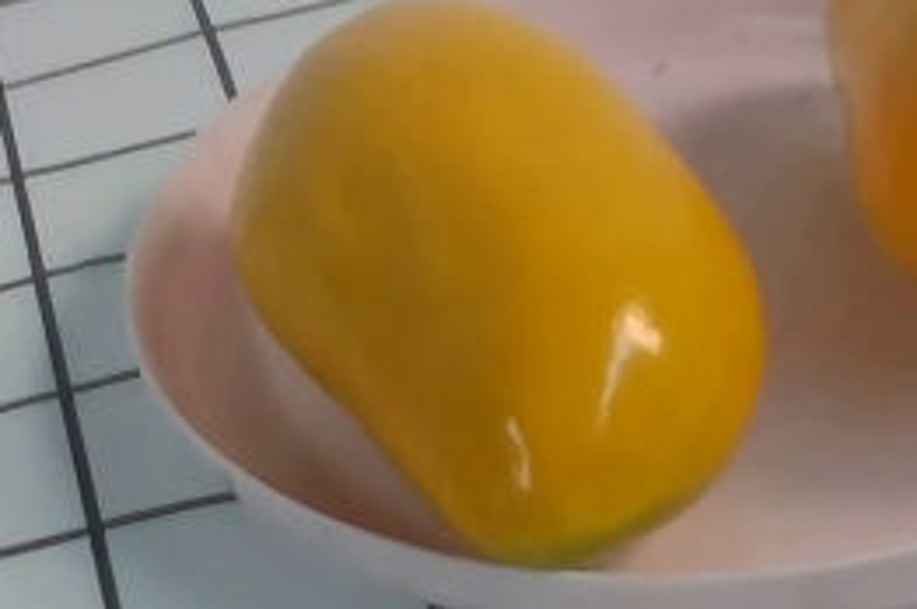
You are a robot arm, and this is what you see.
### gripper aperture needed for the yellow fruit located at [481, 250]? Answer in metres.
0.060 metres

